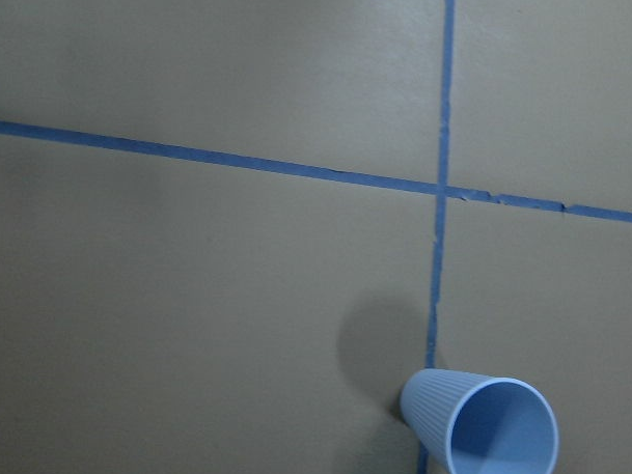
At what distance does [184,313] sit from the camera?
0.383 metres

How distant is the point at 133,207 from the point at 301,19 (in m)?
0.216

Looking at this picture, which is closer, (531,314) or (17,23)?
(17,23)

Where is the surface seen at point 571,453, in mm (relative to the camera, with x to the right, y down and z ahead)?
(238, 202, 443)

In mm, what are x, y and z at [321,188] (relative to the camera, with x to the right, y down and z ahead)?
(4, -42, 414)

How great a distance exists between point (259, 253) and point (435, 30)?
0.864ft

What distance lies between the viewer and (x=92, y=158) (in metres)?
0.379

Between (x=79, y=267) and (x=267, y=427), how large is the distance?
0.194 metres

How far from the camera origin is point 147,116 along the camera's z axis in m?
0.390

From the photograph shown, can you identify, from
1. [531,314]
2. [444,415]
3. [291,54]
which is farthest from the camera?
[531,314]

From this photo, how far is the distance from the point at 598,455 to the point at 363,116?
1.266 feet

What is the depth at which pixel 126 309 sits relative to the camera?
37.4 cm

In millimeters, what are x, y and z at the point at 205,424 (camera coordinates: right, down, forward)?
(-86, 148, 379)

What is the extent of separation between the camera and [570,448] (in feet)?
1.455

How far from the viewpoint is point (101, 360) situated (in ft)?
1.205

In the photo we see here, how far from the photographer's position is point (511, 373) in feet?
1.435

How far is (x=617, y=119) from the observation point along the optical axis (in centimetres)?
48.4

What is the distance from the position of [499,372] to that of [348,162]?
23.4 centimetres

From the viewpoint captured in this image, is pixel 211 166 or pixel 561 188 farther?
pixel 561 188

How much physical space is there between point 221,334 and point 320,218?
0.126m

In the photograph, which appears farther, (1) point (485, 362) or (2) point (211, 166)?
(1) point (485, 362)

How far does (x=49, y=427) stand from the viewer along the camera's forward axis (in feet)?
1.168

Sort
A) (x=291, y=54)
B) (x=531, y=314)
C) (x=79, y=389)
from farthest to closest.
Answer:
(x=531, y=314) → (x=291, y=54) → (x=79, y=389)
